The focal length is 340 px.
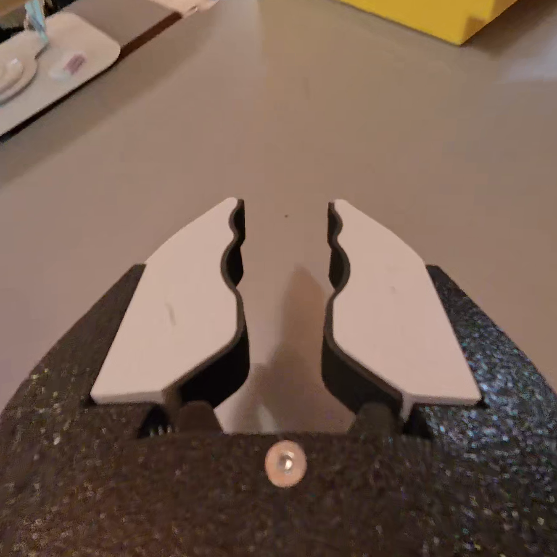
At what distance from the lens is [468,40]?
0.756 ft

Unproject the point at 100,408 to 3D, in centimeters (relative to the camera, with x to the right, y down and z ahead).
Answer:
(-3.1, 2.2, 6.5)

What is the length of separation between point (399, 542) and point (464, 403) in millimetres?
27

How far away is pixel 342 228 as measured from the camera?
10.5cm

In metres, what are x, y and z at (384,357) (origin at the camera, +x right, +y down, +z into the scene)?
(0.022, 0.015, 0.071)

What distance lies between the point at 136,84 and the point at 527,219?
32.1 cm

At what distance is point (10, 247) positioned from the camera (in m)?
0.238

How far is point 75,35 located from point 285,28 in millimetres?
236

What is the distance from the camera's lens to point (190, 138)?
24.8 cm

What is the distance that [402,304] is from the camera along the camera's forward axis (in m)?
0.081

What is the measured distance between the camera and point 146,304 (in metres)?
0.082

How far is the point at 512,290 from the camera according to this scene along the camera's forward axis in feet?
0.531

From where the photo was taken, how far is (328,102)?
0.770ft

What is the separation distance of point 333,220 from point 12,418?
95 millimetres

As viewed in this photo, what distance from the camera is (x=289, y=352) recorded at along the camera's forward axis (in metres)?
0.173

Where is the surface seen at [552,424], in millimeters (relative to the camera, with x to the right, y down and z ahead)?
(46, 24, 60)
